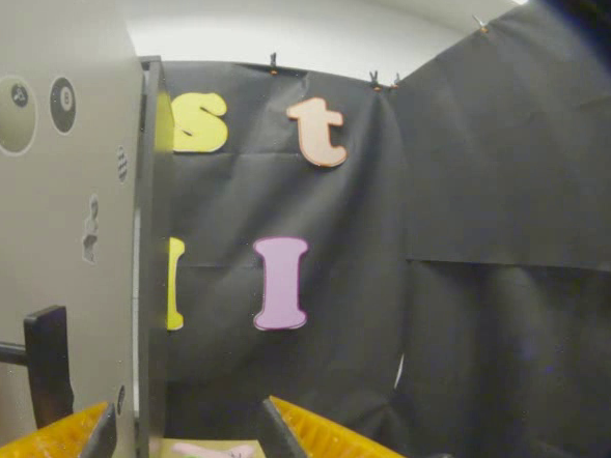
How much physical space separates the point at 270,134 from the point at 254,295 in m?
0.595

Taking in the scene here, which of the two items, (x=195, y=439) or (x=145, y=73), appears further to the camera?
(x=195, y=439)

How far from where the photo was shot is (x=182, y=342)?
89.7cm

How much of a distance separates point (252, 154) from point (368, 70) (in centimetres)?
67.7

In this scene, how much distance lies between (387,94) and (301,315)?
3.211 ft

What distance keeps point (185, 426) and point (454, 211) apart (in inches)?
44.82

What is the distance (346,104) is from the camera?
1139mm

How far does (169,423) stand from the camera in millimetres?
848

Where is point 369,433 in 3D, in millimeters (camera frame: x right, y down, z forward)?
(318, 796, 984)

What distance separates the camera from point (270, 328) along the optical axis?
977 mm

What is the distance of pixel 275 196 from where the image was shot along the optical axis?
3.405 ft

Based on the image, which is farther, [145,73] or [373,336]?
[373,336]

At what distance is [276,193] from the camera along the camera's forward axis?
104.0 centimetres

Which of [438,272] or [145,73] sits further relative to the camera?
[438,272]

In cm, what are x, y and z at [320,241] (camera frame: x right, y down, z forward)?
(4.6, 4.4, 104.8)

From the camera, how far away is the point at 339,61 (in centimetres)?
117.7

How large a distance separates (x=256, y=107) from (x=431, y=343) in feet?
3.345

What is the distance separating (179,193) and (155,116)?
0.545 m

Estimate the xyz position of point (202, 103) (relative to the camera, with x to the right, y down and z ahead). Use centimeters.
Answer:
(-30.2, -49.8, 102.4)

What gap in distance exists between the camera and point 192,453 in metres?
0.580

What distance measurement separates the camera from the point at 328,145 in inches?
43.13
